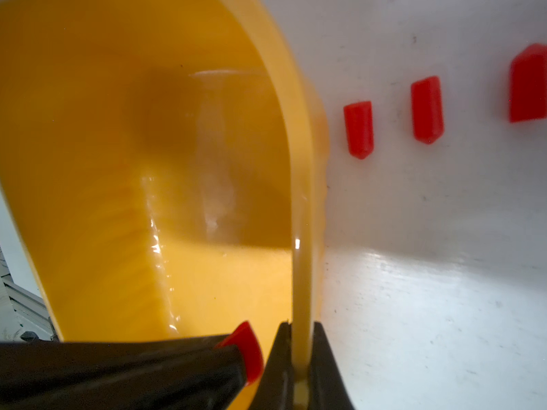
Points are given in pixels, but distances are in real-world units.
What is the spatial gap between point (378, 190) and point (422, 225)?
26 mm

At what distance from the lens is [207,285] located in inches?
7.06

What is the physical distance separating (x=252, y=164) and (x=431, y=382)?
15.6cm

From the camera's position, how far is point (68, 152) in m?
0.149

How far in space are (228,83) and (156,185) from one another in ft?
0.294

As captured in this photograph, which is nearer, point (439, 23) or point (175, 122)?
point (439, 23)

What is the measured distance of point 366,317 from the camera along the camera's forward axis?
0.444 feet

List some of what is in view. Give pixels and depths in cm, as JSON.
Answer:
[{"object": "white table", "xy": [462, 283], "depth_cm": 10.6}, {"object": "storage box", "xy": [108, 160], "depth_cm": 16.3}]

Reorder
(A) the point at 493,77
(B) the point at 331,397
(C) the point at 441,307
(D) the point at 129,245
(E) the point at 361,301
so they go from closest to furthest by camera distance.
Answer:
1. (B) the point at 331,397
2. (A) the point at 493,77
3. (C) the point at 441,307
4. (E) the point at 361,301
5. (D) the point at 129,245

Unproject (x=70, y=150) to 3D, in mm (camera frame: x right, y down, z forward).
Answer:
(-121, -31, 149)

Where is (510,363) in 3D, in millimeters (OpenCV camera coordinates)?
(117, 73, 104)

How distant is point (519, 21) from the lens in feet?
0.248

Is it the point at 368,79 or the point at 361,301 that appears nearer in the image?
the point at 368,79

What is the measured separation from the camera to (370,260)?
0.410ft

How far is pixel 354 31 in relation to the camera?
0.331ft

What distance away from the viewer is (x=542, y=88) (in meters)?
0.072

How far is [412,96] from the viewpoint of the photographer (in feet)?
0.309
